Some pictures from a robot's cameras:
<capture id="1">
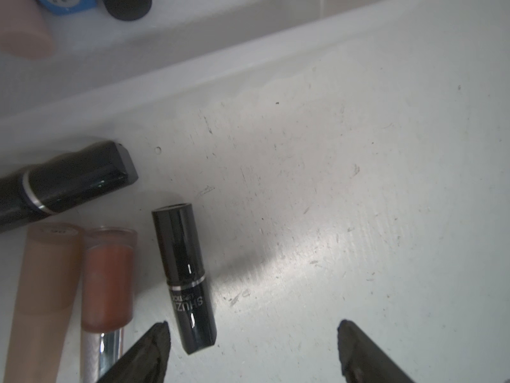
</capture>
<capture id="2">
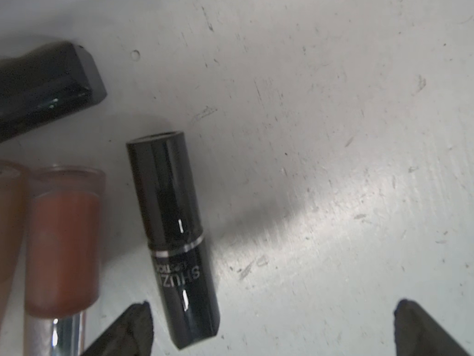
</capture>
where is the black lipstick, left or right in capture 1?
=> left
